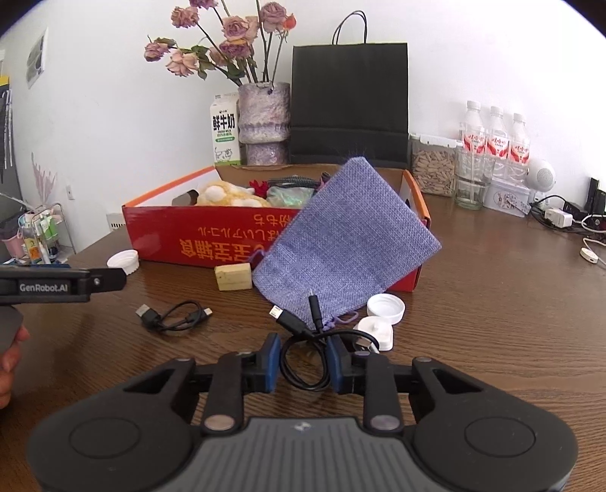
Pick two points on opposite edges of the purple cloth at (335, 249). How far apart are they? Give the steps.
Actual span ≈ 9.4 cm
Endpoints: (300, 212), (375, 293)
Span in pixels = √((375 - 300)² + (293 - 212)²) = 110 px
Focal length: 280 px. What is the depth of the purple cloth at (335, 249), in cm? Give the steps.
Depth = focal length · actual span / span in pixels = 280 · 9.4 / 110 = 23.9 cm
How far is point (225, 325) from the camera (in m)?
0.217
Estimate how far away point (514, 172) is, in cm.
49.5
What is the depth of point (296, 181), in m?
0.366
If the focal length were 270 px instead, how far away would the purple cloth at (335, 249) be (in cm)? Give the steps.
Depth = focal length · actual span / span in pixels = 270 · 9.4 / 110 = 23.1 cm
